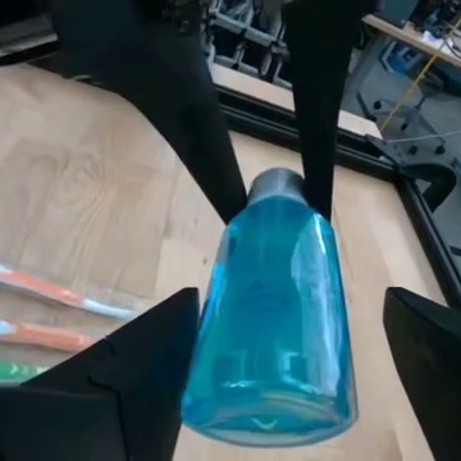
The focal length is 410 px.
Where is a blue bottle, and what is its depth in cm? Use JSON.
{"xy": [268, 397], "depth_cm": 7.8}
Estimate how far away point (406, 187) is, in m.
0.555
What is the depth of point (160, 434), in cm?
7.5
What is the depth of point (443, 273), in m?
0.453
